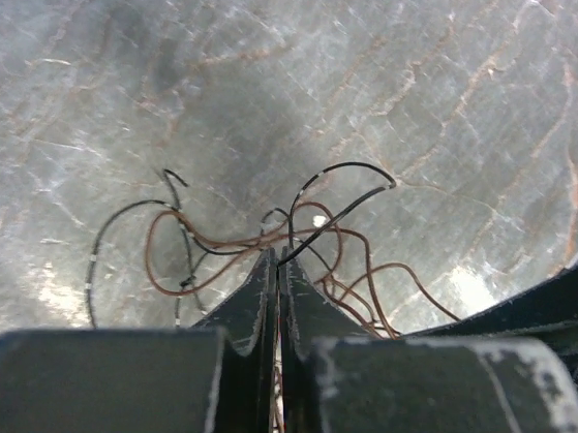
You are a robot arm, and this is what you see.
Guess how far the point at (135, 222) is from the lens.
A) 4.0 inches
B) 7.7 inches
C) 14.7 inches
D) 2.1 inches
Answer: B
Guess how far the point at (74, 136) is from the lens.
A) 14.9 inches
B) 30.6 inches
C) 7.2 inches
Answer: C
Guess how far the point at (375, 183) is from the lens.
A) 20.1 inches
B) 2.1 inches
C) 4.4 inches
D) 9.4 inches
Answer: D
